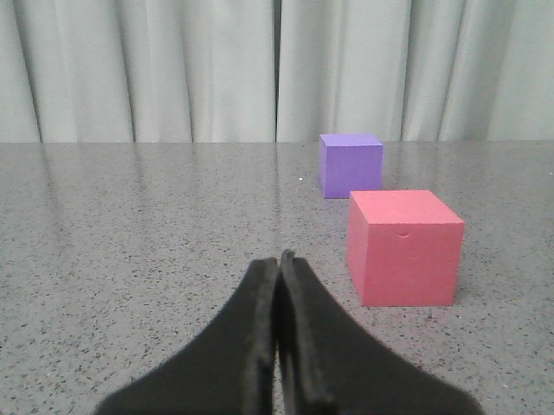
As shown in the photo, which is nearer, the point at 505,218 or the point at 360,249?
the point at 360,249

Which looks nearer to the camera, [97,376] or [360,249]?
[97,376]

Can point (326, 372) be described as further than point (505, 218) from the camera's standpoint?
No

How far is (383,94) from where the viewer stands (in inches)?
27.21

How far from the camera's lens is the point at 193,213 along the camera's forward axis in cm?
42.9

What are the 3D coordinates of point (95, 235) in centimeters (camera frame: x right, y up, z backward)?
(-16.4, -4.3, -38.5)

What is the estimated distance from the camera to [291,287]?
100mm

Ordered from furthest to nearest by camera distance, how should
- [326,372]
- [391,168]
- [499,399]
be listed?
[391,168]
[499,399]
[326,372]

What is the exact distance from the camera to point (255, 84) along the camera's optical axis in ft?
2.268

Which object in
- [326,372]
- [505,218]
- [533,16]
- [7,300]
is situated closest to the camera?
[326,372]

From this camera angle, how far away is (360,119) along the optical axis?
711mm

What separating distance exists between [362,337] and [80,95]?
0.711 metres

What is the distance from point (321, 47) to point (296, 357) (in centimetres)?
65.9

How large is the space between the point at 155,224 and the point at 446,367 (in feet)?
0.918

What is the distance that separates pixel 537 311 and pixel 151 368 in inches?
9.48

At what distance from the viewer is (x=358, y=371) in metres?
0.066

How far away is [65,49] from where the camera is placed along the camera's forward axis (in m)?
0.653

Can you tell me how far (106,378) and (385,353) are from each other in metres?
0.199

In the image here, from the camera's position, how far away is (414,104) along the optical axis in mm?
709

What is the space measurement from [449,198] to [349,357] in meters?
0.436

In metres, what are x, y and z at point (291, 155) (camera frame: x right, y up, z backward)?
(0.021, 0.050, -0.644)

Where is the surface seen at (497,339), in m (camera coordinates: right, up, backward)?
(0.129, -0.089, -0.251)

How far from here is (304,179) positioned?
0.535 meters
